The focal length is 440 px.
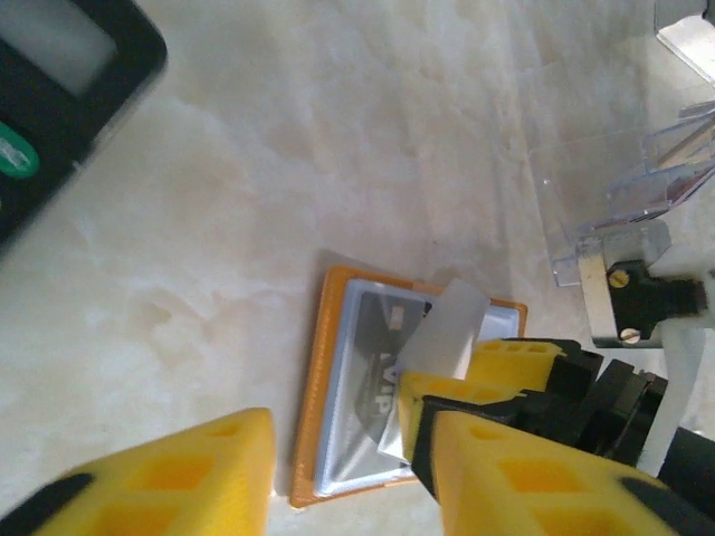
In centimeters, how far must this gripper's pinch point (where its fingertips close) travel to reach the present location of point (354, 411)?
10.8

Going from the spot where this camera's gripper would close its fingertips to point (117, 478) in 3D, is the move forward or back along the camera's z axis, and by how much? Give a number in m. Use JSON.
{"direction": "back", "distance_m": 0.031}

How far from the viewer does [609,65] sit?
1.184ft

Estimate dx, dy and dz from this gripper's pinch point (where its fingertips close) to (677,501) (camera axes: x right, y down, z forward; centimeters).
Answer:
(4.3, -0.3, -3.5)

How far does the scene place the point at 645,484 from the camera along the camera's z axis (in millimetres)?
62

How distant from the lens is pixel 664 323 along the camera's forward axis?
13.4cm

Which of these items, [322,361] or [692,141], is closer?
[322,361]

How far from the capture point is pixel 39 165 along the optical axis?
112 mm

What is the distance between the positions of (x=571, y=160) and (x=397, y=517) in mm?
273

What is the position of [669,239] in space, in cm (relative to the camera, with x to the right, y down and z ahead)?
(10.9, -1.1, 14.8)

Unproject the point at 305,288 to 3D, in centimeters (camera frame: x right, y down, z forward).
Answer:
(-1.9, 0.7, 19.1)

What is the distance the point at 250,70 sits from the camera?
17.3 cm

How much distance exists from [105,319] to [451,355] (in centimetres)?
15.2

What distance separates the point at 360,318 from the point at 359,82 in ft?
0.362

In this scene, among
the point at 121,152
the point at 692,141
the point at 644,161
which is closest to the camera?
the point at 121,152

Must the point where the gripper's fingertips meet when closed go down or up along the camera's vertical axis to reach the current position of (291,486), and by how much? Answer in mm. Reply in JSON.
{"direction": "down", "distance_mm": 58}

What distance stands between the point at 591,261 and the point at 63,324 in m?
0.174

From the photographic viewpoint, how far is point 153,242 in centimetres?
15.3

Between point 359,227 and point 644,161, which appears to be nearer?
point 359,227

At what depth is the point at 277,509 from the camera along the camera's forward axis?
7.30 inches

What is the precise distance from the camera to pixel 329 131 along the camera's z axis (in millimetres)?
196

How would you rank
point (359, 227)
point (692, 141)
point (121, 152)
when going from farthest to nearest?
point (692, 141) > point (359, 227) > point (121, 152)

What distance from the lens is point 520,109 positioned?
285mm

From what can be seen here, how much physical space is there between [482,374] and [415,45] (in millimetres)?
174

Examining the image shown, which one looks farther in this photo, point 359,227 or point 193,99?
point 359,227

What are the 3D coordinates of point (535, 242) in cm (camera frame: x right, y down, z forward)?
(12.7, -2.0, 30.1)

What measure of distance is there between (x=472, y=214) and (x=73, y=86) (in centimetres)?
20.5
